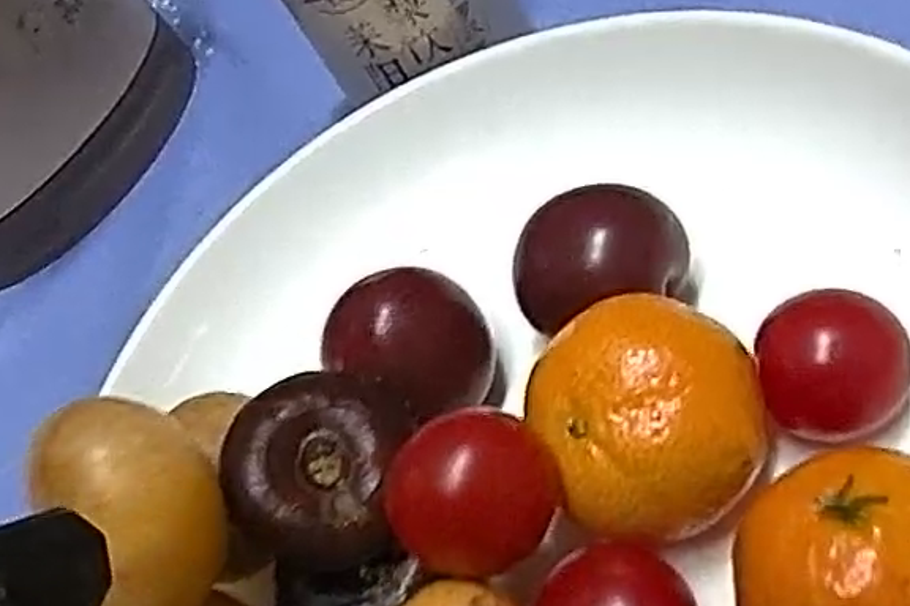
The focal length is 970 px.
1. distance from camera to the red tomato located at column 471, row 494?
It's 16.6 centimeters away.
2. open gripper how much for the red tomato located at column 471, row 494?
Roughly 3.0 centimeters.
